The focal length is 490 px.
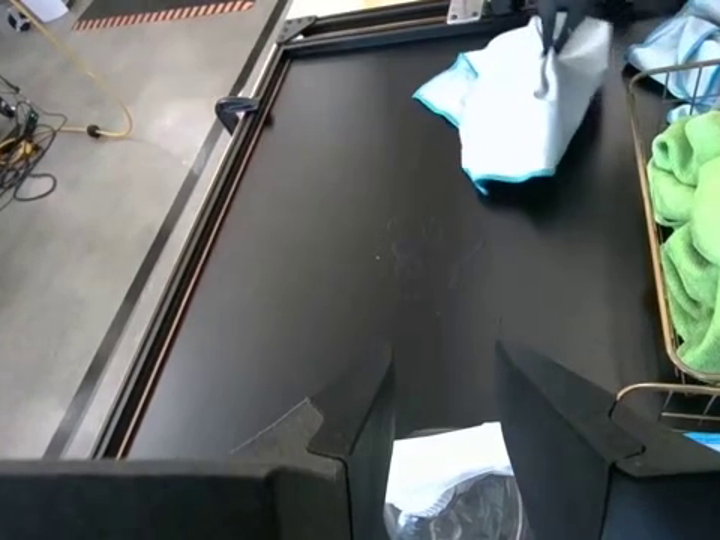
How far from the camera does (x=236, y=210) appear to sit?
69.3 cm

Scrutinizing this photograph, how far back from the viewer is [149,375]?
595 millimetres

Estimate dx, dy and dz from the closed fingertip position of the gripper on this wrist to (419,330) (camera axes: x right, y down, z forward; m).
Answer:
(0.042, 0.043, 0.391)

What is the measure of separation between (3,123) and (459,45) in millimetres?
3250

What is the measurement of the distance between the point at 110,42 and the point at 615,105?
344.4 centimetres

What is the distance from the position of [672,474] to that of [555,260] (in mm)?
470

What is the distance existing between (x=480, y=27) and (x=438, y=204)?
315 mm

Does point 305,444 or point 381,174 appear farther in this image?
point 381,174

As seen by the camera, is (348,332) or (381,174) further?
(381,174)

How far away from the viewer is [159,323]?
615mm

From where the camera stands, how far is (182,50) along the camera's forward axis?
284.6cm

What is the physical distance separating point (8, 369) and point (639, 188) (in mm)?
2333

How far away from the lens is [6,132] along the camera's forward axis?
9.684ft

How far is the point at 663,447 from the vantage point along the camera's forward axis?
57 millimetres

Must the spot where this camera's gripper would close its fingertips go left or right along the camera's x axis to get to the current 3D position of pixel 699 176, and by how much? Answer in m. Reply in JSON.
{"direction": "right", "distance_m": 0.236}

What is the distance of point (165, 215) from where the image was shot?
2184mm

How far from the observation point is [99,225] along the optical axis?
7.546 ft

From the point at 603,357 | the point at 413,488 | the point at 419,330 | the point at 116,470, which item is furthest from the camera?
the point at 419,330

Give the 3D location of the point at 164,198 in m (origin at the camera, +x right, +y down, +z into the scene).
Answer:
(-0.866, -0.317, 2.243)

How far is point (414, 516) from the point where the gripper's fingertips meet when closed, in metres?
0.170

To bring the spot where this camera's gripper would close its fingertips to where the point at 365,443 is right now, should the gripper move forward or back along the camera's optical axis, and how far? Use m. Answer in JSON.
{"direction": "back", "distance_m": 0.041}

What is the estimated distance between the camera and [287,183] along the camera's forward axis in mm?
682

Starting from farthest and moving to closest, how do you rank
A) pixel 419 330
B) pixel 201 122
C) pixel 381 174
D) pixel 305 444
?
1. pixel 201 122
2. pixel 381 174
3. pixel 419 330
4. pixel 305 444

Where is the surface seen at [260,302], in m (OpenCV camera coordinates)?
(-0.118, 0.039, 0.594)

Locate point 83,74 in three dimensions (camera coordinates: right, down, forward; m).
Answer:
(-1.663, -1.181, 3.076)

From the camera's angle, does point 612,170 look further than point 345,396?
Yes

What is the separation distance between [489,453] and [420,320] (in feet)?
1.040
